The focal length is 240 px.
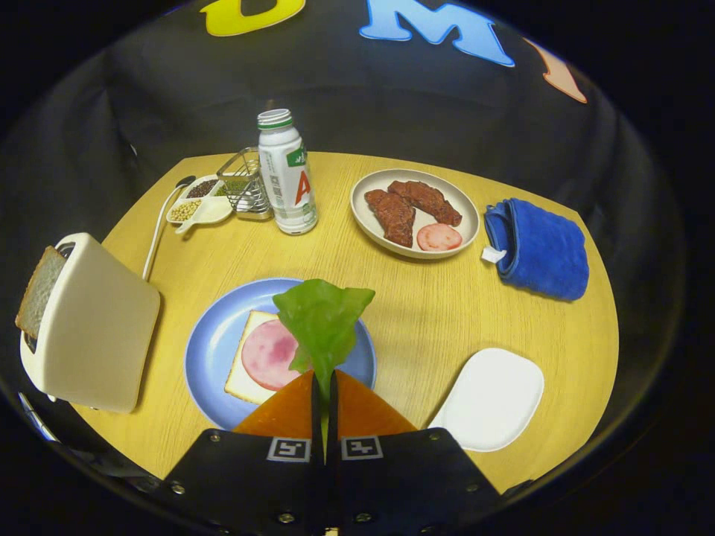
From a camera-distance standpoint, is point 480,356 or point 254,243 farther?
point 254,243

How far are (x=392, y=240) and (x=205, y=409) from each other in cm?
32.5

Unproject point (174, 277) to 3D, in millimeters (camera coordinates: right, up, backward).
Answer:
(-275, -14, -296)

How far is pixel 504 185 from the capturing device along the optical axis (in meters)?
0.50

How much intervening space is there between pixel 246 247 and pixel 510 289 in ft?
1.32

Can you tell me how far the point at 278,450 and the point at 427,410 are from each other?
0.22 metres

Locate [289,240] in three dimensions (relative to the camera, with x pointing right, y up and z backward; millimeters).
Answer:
(-100, 47, -352)

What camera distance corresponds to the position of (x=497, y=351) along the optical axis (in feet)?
0.79

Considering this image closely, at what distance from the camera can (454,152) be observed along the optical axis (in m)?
0.54

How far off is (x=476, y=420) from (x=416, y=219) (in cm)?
33.7

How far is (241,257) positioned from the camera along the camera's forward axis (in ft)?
1.07

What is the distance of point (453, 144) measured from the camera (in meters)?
0.52

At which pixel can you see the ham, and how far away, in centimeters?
[267,353], 22.0 centimeters

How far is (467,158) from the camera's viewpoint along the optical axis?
54.3cm

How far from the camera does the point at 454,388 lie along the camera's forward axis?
0.22 metres

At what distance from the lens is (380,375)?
0.780ft

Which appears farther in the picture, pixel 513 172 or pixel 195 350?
pixel 513 172

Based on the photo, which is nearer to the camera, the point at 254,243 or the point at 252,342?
the point at 252,342
